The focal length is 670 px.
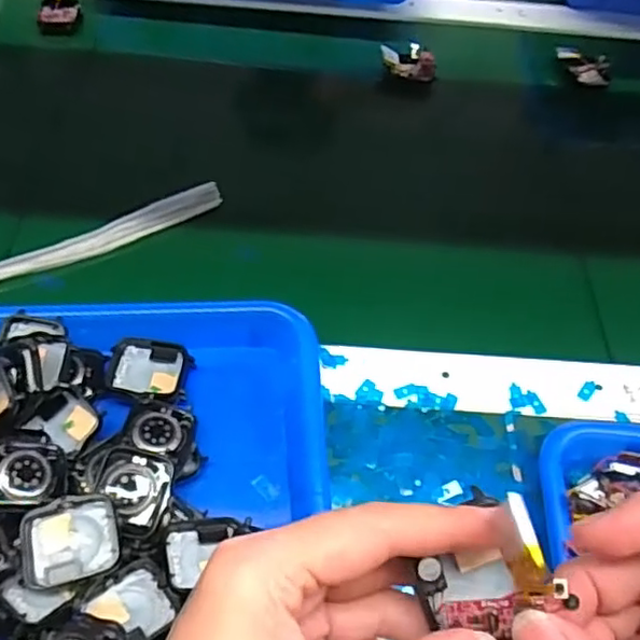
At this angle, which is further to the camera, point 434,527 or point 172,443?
point 172,443

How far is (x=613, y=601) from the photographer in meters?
0.204

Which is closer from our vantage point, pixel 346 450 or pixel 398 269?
pixel 346 450

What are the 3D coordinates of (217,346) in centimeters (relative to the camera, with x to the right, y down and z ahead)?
(-6.4, 1.6, 41.2)

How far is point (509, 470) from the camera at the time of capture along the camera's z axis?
387 mm

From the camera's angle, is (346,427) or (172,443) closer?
(172,443)

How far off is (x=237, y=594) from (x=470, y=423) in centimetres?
25.1

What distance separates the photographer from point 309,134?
3.600ft

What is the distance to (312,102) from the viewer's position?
3.508 feet

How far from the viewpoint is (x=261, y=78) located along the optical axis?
1.041 metres

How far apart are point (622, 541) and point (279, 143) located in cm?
98.8

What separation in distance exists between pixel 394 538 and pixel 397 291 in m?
0.396

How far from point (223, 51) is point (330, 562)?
0.684 metres

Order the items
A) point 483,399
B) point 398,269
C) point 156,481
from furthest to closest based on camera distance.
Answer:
point 398,269
point 483,399
point 156,481

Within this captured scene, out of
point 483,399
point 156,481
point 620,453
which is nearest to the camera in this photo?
point 156,481

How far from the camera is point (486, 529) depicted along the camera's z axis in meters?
0.198

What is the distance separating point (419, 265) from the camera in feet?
1.870

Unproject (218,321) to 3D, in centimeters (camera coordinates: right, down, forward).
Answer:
(-6.4, 0.1, 41.8)

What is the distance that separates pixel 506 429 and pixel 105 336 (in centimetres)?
25.4

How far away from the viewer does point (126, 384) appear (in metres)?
0.386

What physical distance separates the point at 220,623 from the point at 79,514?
16.5 cm

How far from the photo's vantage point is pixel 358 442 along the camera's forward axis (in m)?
0.393

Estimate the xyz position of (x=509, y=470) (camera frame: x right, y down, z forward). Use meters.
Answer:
(0.110, 0.087, 0.387)
